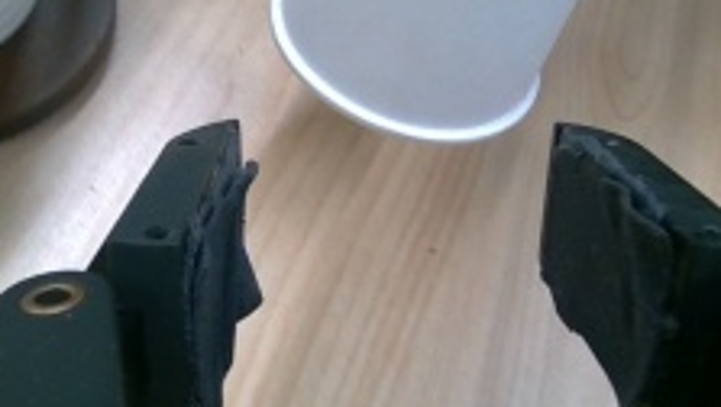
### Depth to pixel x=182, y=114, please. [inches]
8.3 in.

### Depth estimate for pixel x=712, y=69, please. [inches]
11.3 in.

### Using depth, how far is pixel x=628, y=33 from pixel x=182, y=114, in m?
0.183 m.

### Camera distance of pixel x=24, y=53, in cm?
19.0 cm.

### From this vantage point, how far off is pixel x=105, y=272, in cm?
7.2 cm.

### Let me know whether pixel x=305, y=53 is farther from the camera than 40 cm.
Nope.

